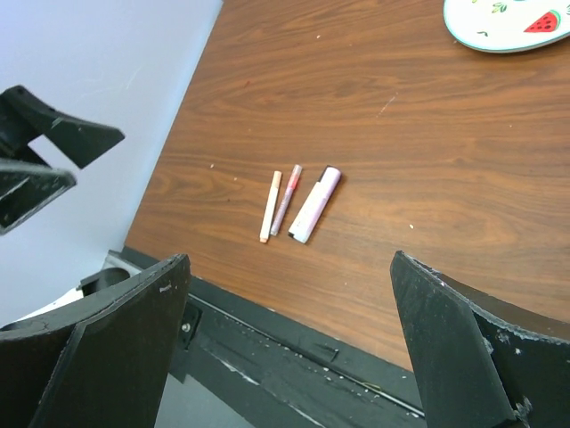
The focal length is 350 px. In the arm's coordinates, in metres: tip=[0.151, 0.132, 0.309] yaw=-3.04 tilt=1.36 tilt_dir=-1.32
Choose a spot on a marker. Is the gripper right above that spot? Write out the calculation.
Marker: pixel (301, 227)
Going straight down, the gripper lands at: (453, 333)
Offset right in the image: about -0.179 m
Offset up in the image: about 0.160 m
Image right, in the arm's axes = (cos(yaw), sin(yaw)) = (cos(-3.04), sin(-3.04)) = (-0.995, -0.101)
Image up, in the arm's axes = (-sin(yaw), cos(yaw)) = (0.101, -0.995)
Move = offset right * image right + offset up * image up = -0.179 * (-0.995, -0.101) + 0.160 * (0.101, -0.995) = (0.194, -0.141) m
New position = tip + move = (0.151, 0.132) + (0.194, -0.141) = (0.345, -0.009) m
Length of the move = sqrt(0.194^2 + (-0.141)^2) = 0.240 m
Lined up (within 0.02 m)? 0.240 >= 0.02, so no
